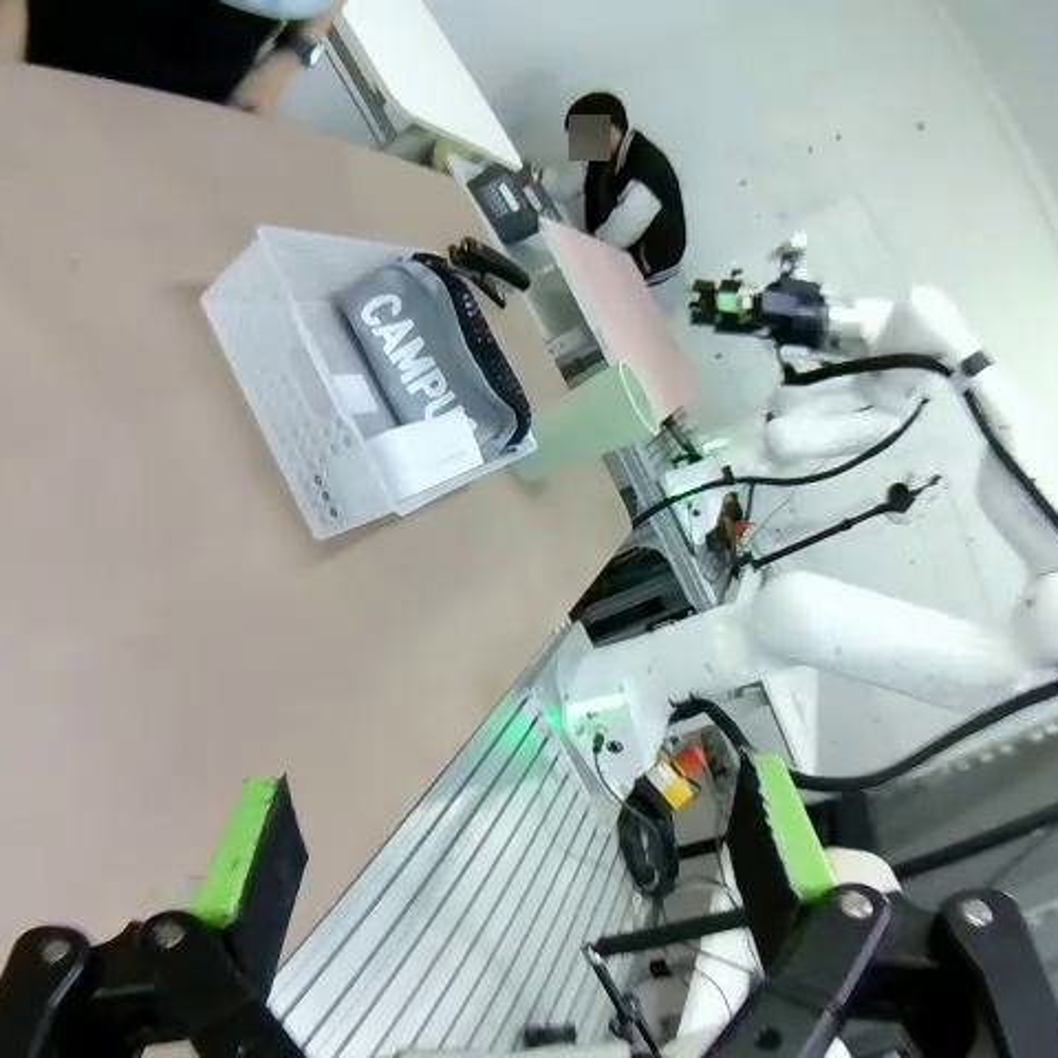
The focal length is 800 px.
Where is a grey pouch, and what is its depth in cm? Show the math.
Location: (433, 351)
Endpoints: (387, 267), (489, 460)
Span in the image = sqrt((489 - 387)^2 + (460 - 267)^2) = 218 px
Actual span: about 18.9 cm
Distance from the camera = focal length * actual span / span in the image = 800 * 18.9 / 218 = 69.4 cm
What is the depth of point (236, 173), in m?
0.633
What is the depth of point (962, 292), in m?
2.398
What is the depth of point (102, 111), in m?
0.506
